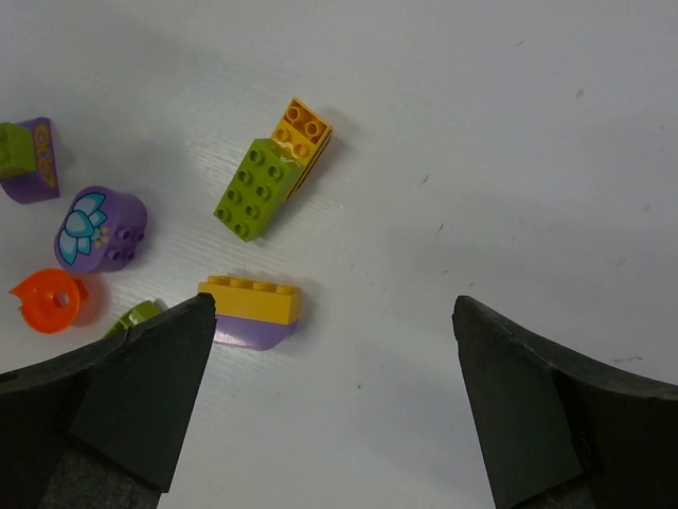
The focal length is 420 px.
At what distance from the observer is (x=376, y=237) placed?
293mm

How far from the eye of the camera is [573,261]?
0.911ft

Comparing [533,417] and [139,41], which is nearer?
[533,417]

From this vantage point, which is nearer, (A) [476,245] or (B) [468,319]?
(B) [468,319]

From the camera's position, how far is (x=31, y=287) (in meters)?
0.304

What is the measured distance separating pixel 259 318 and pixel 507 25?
263 millimetres

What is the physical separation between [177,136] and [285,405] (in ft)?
0.701

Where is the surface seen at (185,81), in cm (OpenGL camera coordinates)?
(-12.2, 12.9, -31.2)

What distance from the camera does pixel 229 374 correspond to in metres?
0.301

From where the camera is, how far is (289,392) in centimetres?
29.6

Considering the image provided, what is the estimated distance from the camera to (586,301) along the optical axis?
27.6 centimetres

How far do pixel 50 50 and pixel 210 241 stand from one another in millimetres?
203

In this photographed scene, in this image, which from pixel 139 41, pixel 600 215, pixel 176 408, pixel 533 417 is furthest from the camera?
pixel 139 41

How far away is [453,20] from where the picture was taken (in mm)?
292

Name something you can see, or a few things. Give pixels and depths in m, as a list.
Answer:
- yellow-topped purple brick (251,310): 0.269 m

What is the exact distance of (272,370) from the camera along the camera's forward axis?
0.298m

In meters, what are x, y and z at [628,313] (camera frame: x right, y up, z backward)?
(0.186, -0.040, -0.273)

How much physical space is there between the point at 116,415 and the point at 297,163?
205mm
